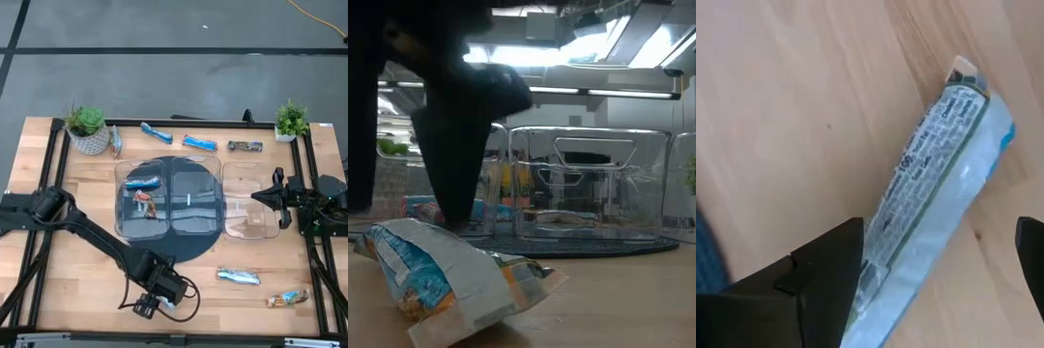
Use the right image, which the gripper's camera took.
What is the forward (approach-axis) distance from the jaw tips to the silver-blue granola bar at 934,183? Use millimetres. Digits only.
14
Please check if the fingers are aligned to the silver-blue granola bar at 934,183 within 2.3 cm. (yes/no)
Yes.
